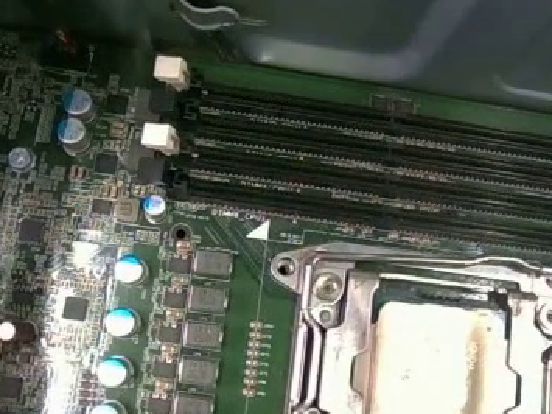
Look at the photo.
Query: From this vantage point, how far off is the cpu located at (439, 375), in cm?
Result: Around 17.6 centimetres.
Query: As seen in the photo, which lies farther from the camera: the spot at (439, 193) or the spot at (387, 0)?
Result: The farther one is the spot at (439, 193).
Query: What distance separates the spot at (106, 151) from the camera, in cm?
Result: It's roughly 19.1 centimetres from the lens.
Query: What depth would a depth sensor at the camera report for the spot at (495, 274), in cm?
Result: Roughly 18.9 centimetres.
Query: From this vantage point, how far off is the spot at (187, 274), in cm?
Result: Around 18.4 centimetres.
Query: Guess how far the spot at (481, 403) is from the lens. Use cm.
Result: Estimated at 17.5 centimetres.
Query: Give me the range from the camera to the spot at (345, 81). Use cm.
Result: Maybe 20.2 centimetres.
